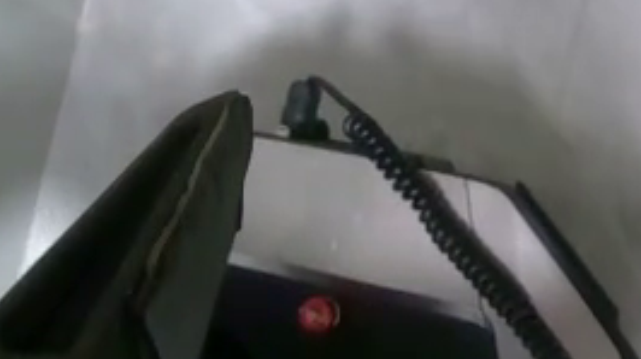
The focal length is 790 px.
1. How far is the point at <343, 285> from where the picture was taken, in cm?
58.0 centimetres, roughly.
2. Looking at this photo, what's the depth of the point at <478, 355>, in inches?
Roughly 21.4 inches from the viewpoint.
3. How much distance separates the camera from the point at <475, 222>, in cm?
Its depth is about 53.8 centimetres.
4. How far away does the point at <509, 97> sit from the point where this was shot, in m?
Roughly 0.790 metres from the viewpoint.
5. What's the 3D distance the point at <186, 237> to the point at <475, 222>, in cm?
roughly 44.8 centimetres
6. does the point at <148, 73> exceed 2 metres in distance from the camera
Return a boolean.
false
